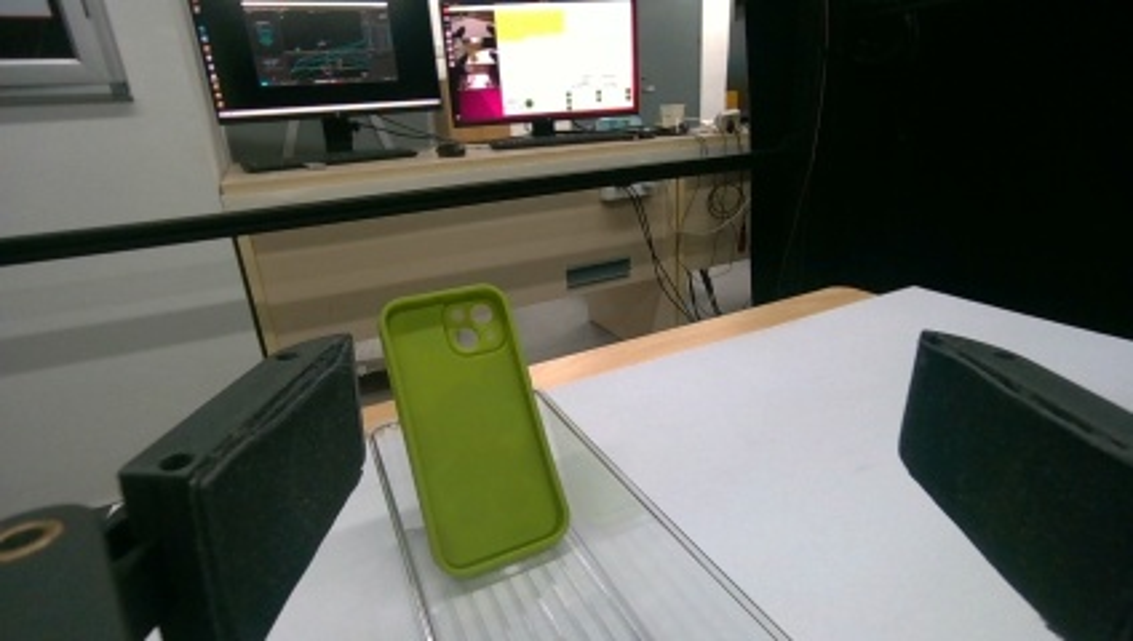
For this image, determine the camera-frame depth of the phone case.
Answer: 31.7 centimetres
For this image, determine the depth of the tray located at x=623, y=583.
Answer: 29.6 centimetres
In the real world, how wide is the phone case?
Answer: 7.5 centimetres
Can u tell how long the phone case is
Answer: 15.3 centimetres
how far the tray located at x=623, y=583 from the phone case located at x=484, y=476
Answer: 9.1 centimetres
